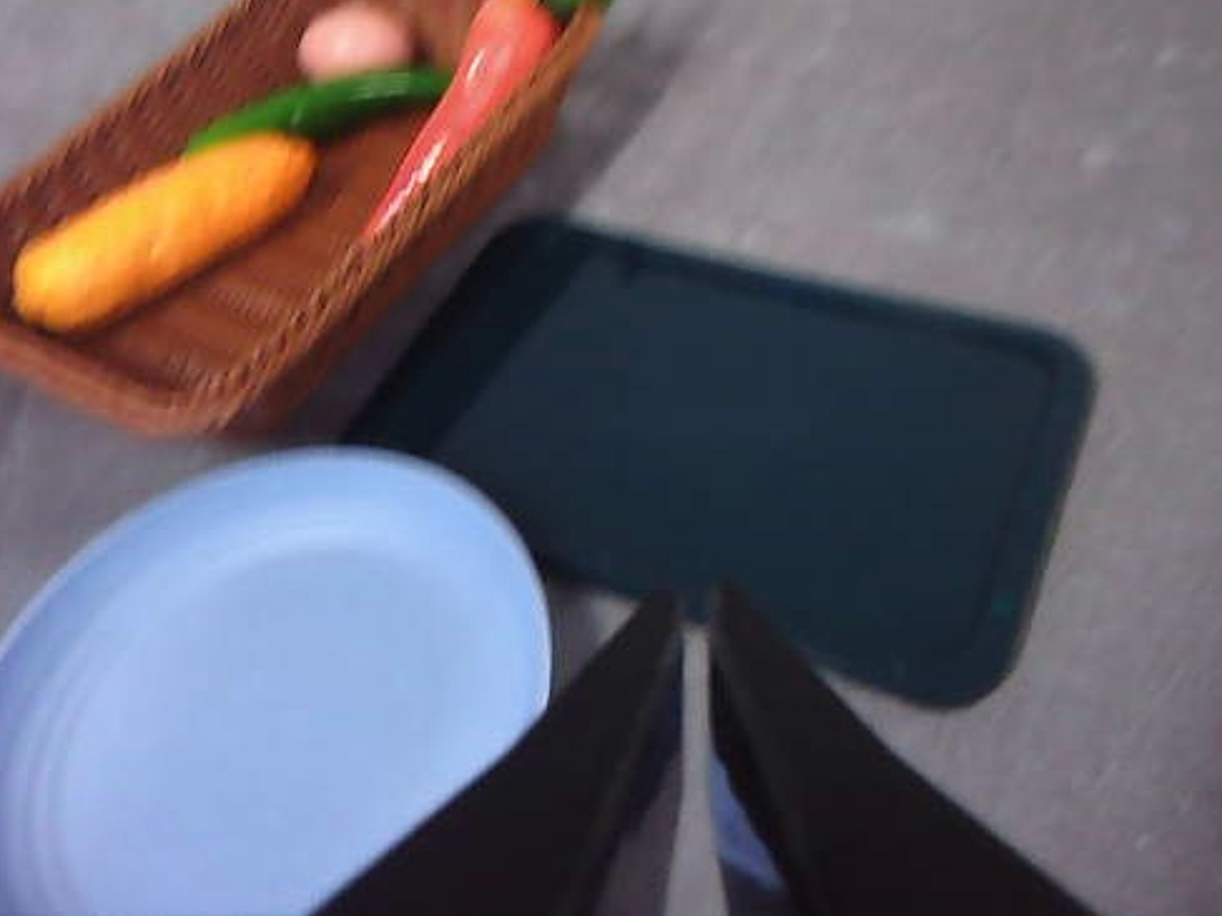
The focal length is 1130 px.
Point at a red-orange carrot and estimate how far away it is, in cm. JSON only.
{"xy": [452, 126], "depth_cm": 50.2}
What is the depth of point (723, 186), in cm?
53.3
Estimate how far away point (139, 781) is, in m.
0.376
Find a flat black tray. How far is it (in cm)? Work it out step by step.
Pixel: (749, 450)
Endpoints: (431, 319), (1051, 543)
Apparent size = sqrt((1051 - 431)^2 + (543 - 319)^2) = 659 px
Physical size: about 27.0 cm
Distance = focal length * physical size / apparent size = 1130 * 27.0 / 659 = 46.3 cm
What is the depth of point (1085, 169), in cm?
51.1
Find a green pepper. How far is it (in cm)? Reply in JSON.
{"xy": [319, 106], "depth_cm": 55.4}
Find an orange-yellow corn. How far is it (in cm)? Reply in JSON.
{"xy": [161, 227], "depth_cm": 49.9}
